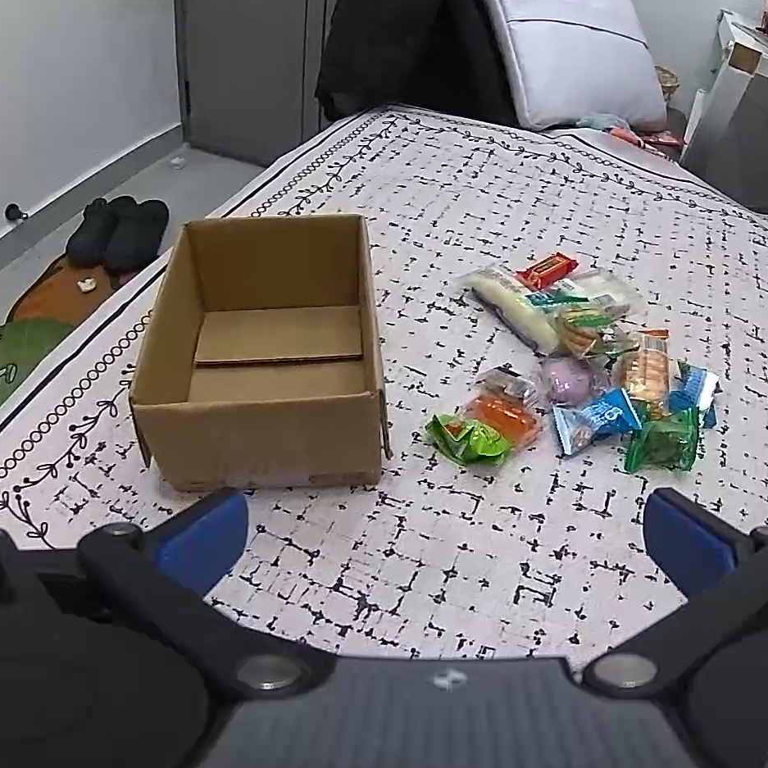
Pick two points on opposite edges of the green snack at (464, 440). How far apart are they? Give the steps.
Actual size ~ 6.0 cm
Endpoints: (428, 422), (503, 459)
Size in pixels = sqrt((503 - 428)**2 + (459 - 422)**2) = 84 px
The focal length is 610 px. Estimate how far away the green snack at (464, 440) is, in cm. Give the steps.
Distance = focal length * actual size / size in pixels = 610 * 6.0 / 84 = 43.6 cm
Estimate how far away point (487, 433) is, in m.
0.42
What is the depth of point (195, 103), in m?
1.61
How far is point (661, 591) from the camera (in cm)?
36.0
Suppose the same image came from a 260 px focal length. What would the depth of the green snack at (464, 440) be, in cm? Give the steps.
Distance = focal length * actual size / size in pixels = 260 * 6.0 / 84 = 18.6 cm
